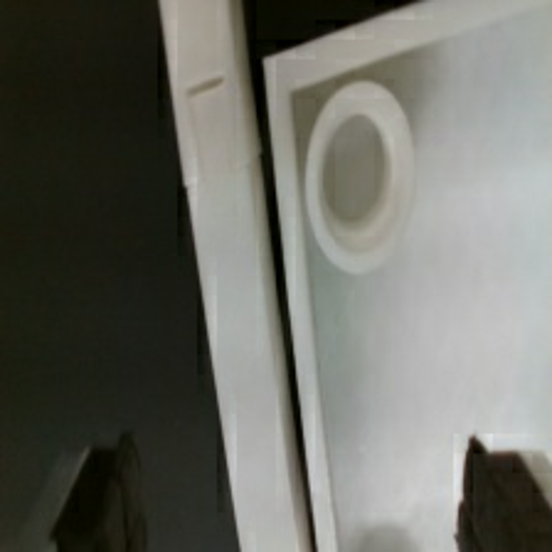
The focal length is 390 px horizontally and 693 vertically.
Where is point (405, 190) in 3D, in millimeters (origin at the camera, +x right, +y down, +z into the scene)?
(38, -14, 119)

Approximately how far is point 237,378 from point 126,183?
63 millimetres

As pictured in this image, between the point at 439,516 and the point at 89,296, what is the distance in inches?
5.81

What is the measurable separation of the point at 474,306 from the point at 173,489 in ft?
0.414

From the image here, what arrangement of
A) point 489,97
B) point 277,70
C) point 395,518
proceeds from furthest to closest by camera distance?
point 395,518, point 489,97, point 277,70

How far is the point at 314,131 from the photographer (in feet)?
0.385

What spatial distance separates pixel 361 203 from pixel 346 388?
1.64 inches

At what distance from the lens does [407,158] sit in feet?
0.386

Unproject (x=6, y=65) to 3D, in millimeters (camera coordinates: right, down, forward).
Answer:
(-104, -44, 147)

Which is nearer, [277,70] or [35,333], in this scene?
[277,70]

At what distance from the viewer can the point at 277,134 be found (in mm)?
117

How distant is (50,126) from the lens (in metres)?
0.149

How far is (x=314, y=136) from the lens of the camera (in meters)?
0.117

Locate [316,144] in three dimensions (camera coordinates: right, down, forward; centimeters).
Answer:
(1.1, -2.2, 11.7)

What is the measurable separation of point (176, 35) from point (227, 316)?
0.050 metres

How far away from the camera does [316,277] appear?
147 mm

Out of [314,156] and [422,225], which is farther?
[422,225]

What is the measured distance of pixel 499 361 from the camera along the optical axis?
14.4 centimetres

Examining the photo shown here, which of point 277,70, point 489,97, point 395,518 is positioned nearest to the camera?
point 277,70

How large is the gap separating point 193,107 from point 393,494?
112mm

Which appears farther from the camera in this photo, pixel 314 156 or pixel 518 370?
pixel 518 370

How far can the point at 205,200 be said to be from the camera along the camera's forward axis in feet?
0.394

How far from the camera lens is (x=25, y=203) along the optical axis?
0.504ft
